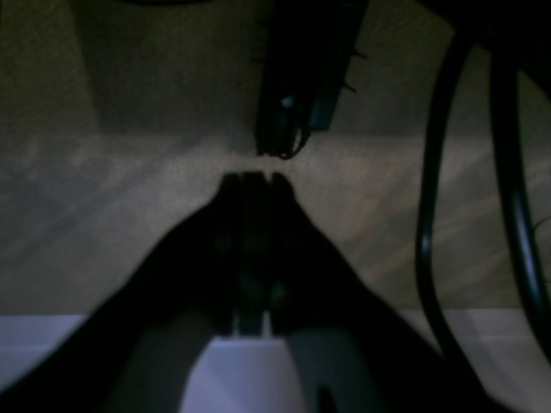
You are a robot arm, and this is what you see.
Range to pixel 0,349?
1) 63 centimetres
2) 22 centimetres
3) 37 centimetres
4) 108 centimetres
4)
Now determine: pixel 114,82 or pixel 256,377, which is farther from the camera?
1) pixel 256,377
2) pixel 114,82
1)
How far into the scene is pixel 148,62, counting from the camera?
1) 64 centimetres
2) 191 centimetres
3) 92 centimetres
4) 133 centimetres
1)
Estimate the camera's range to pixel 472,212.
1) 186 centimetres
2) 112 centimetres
2)
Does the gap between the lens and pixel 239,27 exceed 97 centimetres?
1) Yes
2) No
2)
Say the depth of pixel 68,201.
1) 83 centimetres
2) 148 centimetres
1)
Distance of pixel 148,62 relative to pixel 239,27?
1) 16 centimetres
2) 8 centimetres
1)
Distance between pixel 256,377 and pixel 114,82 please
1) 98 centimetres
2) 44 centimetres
1)
